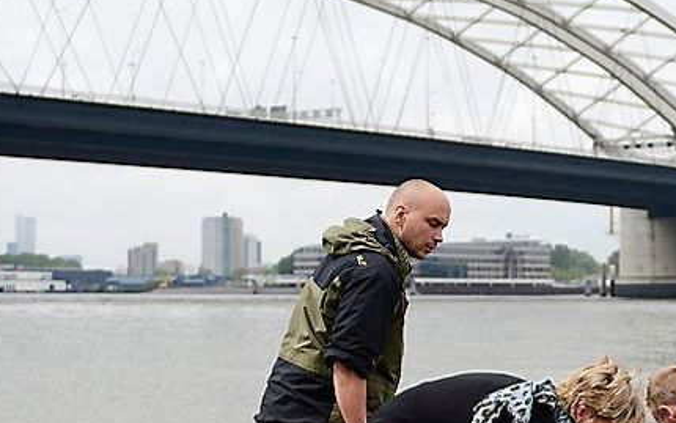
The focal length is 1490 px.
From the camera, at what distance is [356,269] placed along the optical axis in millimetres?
6850

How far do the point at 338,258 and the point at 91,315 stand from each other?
54531 millimetres

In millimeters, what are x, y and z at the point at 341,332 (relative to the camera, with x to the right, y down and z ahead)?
(19, 557, 6837)

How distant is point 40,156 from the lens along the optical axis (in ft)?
232

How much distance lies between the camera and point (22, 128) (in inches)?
2517

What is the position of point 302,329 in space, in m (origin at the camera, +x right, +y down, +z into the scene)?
(-0.17, 0.58, 7.26)

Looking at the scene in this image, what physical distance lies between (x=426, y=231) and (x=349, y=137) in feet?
215

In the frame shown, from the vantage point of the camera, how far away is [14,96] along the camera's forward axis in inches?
2428

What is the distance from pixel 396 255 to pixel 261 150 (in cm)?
6564

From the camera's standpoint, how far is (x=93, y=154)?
234 ft

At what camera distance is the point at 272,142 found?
70257 mm

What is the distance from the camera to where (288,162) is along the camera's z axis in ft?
249

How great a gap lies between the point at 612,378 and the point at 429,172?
72.3 m

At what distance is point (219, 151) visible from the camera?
7174cm

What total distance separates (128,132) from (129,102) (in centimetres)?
159

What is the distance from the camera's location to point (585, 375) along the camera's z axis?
5.62m

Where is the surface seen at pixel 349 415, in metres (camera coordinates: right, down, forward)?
(0.05, 0.93, 6.74)
